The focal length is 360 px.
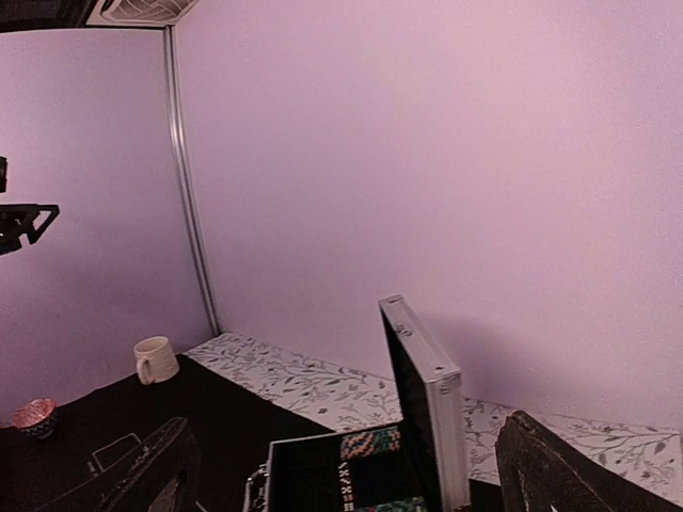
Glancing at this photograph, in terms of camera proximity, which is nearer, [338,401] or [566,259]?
[566,259]

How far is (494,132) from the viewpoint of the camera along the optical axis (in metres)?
0.450

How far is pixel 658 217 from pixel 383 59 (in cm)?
46.2

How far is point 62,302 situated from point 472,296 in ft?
2.956

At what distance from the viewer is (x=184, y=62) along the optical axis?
858mm

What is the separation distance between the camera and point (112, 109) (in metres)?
0.768

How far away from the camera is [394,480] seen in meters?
0.415

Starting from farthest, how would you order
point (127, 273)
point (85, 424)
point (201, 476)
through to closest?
1. point (127, 273)
2. point (85, 424)
3. point (201, 476)

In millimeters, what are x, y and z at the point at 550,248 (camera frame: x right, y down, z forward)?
(281, -8, 441)

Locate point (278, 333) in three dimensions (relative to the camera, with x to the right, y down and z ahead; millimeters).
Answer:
(-162, 195, 875)

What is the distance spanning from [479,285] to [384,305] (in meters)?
0.171

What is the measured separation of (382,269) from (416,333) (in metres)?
0.277

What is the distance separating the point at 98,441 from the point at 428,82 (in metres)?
0.865

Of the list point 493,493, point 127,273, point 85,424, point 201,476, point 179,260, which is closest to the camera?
point 493,493

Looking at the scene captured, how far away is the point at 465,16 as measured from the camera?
420mm

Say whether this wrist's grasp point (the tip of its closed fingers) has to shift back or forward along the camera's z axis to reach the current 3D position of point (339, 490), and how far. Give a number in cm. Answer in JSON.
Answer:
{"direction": "forward", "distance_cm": 31.9}

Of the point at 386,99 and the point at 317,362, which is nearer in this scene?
the point at 386,99

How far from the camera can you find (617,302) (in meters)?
0.393

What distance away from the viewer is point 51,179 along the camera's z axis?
0.664 meters

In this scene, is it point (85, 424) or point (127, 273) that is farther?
point (127, 273)

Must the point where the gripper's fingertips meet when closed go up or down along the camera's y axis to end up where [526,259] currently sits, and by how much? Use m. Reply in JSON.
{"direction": "up", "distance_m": 0.045}

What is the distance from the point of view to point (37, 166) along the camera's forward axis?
63.1cm

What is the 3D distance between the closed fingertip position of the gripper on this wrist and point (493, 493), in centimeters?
41.6

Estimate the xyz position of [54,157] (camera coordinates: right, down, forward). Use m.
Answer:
(-0.696, -0.234, 0.664)

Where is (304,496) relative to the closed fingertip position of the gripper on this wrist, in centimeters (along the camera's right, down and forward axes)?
(-5.3, 27.0, 31.5)

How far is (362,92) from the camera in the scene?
0.561 meters

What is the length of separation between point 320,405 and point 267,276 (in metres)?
0.336
